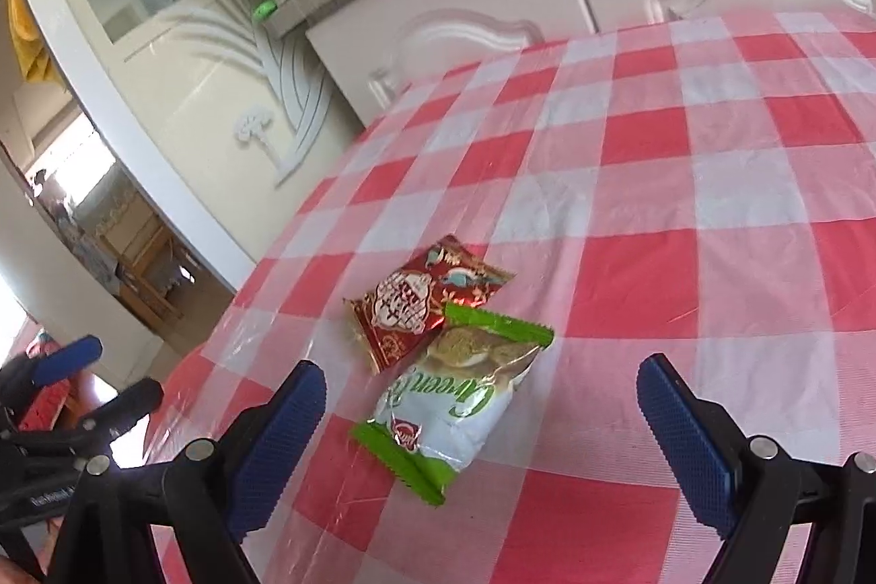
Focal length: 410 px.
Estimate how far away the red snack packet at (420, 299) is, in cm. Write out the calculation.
Actual size ≈ 7.3 cm
Edge pixels: (361, 339), (480, 259)
Size in pixels = √((480 − 361)² + (339 − 259)²) = 143 px
Distance from the camera = focal length × actual size ÷ size in pixels = 410 × 7.3 ÷ 143 = 20.9 cm
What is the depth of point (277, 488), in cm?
7.5
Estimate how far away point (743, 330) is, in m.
0.129
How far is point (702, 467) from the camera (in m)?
0.069
